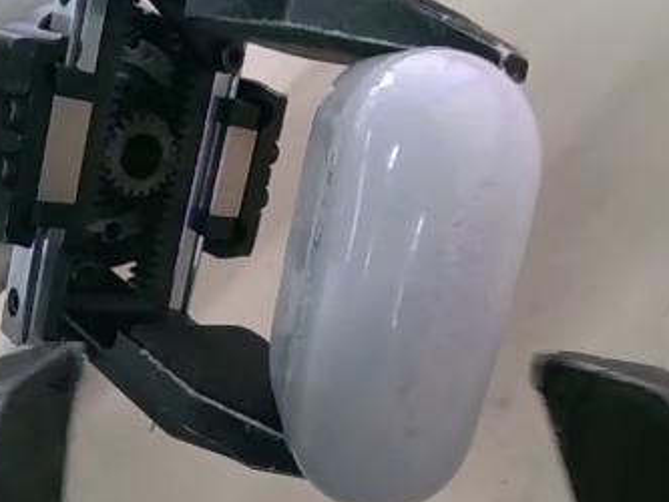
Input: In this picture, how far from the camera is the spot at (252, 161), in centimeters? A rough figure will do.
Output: 17 centimeters
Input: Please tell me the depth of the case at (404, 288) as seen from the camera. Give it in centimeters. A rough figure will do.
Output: 9 centimeters
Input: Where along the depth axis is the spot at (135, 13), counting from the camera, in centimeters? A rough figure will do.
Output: 14 centimeters
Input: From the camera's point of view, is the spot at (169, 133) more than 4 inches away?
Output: yes
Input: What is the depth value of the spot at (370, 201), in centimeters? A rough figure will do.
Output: 9 centimeters
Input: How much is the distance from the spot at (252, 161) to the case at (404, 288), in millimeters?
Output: 87 millimeters
